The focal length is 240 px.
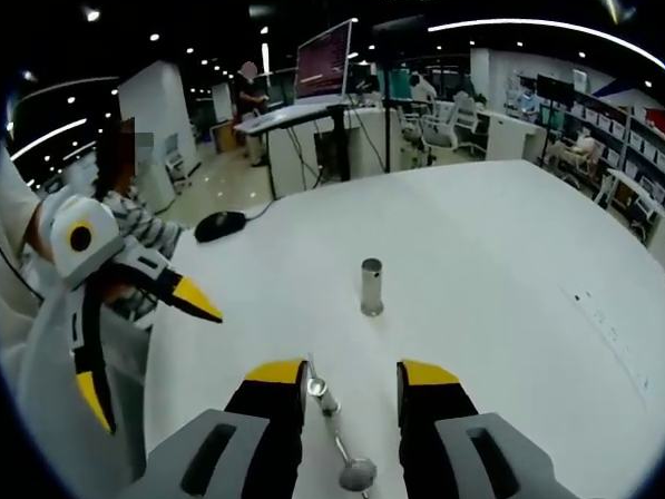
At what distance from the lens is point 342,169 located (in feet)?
2.66

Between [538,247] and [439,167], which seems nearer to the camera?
[538,247]

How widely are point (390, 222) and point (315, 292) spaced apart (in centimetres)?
18.2

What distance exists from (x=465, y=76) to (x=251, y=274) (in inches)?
245.38

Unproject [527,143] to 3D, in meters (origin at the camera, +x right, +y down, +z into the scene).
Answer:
(2.742, -1.575, 2.252)

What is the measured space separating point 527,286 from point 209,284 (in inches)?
17.68

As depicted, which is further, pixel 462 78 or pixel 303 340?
pixel 462 78

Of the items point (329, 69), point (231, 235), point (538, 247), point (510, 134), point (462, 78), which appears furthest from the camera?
point (462, 78)

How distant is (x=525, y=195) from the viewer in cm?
43.1

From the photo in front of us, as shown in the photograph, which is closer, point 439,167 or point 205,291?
point 205,291

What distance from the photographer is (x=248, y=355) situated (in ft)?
0.72

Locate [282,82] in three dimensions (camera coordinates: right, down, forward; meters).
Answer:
(-1.074, -3.434, 3.914)

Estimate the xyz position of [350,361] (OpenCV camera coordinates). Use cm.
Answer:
(1.6, 10.6, 20.6)

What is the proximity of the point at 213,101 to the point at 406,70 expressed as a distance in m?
4.90

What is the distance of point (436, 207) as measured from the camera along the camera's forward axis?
406mm

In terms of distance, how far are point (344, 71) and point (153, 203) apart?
3.16 metres

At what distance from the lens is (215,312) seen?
16.5cm

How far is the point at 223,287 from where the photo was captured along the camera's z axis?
0.31 meters

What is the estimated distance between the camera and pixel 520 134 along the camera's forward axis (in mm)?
2143

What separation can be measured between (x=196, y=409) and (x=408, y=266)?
30.4cm

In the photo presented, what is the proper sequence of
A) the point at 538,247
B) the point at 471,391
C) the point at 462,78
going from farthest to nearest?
1. the point at 462,78
2. the point at 538,247
3. the point at 471,391

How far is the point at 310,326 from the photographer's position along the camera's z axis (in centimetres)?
24.4

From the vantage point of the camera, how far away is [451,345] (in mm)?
200
